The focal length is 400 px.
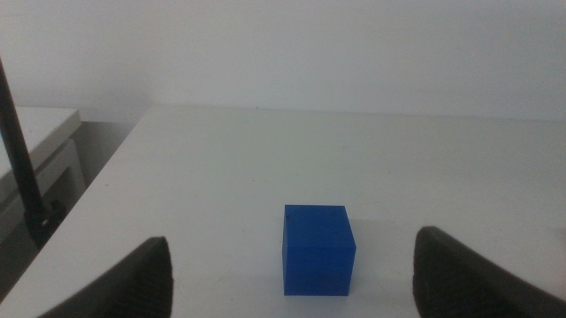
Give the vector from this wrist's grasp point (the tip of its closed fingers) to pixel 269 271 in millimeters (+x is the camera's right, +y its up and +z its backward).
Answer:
(-19, -64, -217)

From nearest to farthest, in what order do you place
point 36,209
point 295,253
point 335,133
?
point 295,253, point 36,209, point 335,133

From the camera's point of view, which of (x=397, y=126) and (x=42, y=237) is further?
(x=397, y=126)

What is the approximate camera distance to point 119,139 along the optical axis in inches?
26.82

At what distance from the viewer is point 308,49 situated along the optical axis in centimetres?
59.5

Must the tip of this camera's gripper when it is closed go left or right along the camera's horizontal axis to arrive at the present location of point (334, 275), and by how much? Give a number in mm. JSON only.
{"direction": "right", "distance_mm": 32}

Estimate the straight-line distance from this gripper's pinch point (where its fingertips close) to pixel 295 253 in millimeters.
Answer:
173

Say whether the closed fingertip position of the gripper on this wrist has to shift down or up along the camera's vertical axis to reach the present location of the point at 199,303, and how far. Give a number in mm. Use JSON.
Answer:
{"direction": "down", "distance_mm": 80}

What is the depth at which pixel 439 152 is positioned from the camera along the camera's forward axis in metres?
0.535

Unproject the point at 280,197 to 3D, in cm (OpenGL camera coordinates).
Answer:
(-0.7, -3.9, -43.2)

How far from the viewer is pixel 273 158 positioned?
0.507 m

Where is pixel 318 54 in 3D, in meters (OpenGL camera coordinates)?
(0.047, 0.160, -0.598)

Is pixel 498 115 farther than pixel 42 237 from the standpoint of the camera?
Yes

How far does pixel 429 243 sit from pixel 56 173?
1.940 feet

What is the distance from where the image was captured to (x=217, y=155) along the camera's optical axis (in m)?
0.509

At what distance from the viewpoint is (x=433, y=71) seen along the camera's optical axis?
606 mm

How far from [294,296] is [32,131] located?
17.84 inches

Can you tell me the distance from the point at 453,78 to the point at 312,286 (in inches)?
17.40

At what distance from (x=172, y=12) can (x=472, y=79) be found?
45.6cm

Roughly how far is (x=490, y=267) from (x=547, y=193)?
0.443m

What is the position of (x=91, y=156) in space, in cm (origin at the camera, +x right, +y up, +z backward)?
(-34.1, 0.8, -70.0)

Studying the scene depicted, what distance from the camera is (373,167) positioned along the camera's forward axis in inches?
19.46

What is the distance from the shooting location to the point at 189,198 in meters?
0.425

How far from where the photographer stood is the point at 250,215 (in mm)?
402

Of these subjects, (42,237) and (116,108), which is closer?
(42,237)

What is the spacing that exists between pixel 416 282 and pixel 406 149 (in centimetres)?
44.5

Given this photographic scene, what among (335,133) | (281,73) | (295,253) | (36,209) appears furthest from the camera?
(281,73)
